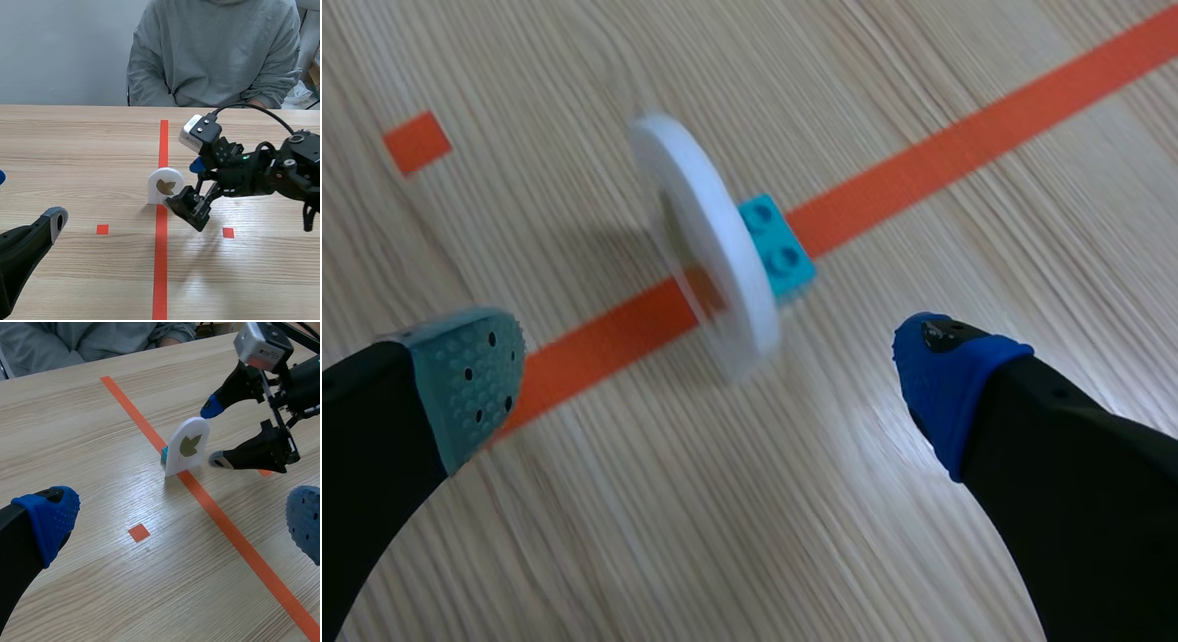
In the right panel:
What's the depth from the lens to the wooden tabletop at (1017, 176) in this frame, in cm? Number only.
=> 20.3
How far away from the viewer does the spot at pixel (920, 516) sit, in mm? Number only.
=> 170
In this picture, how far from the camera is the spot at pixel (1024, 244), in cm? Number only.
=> 19.5
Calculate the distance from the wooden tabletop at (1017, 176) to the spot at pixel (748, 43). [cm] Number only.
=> 12.0
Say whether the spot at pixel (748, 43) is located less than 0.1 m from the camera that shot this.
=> No
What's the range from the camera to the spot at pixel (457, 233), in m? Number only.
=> 0.187
